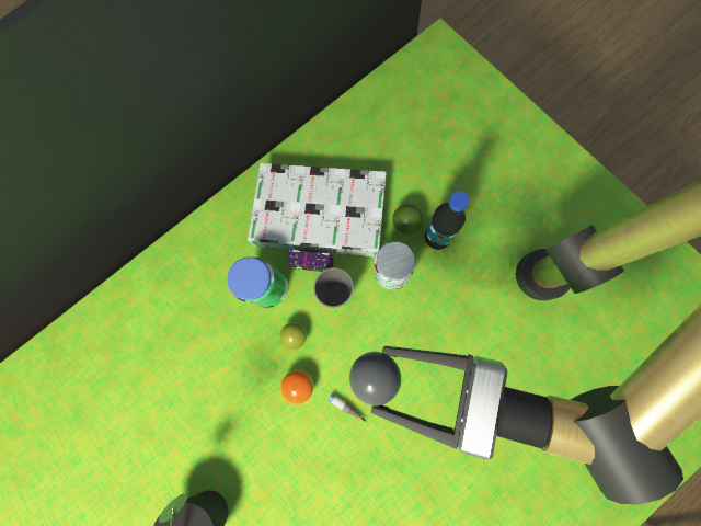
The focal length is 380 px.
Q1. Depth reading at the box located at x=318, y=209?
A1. 0.831 m

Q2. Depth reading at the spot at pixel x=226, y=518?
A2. 0.754 m

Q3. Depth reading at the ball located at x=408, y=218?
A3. 0.802 m

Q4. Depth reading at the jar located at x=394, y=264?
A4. 0.719 m

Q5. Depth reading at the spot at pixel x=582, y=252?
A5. 0.617 m

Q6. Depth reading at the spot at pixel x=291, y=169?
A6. 0.854 m

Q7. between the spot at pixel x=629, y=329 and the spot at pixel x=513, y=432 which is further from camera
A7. The spot at pixel x=629, y=329

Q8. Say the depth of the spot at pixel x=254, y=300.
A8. 0.727 m

